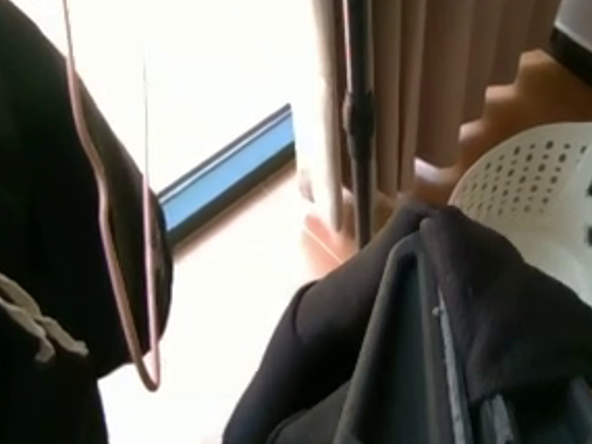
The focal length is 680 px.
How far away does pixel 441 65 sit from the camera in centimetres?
136.4

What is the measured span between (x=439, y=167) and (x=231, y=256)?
21.20 inches

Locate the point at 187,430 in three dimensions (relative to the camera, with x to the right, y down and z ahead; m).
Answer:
(-0.217, 0.425, 1.396)

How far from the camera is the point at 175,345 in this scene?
1.494m

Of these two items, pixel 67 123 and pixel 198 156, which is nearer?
pixel 67 123

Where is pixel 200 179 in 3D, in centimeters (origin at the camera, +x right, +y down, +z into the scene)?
(-21.6, -9.6, 164.6)

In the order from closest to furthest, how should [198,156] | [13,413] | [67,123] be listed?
[13,413], [67,123], [198,156]

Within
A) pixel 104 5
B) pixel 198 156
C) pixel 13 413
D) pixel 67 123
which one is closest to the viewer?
pixel 13 413

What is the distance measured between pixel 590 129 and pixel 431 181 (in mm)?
471

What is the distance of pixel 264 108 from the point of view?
168.4 centimetres

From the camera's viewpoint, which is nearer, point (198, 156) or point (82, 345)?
point (82, 345)

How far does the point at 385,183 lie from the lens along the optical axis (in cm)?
156.4

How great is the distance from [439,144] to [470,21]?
347 mm

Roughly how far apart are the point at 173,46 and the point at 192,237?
447 mm

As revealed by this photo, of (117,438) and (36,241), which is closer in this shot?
(36,241)

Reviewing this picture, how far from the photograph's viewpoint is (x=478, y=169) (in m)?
1.269

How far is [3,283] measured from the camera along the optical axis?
491 mm

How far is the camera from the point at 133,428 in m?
1.414

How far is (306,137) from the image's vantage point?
1372 millimetres

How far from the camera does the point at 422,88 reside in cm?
142.3

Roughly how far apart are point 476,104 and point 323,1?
2.334ft

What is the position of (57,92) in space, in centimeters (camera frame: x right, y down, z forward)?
(-19.9, -10.8, 62.2)

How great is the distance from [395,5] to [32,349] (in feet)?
2.778
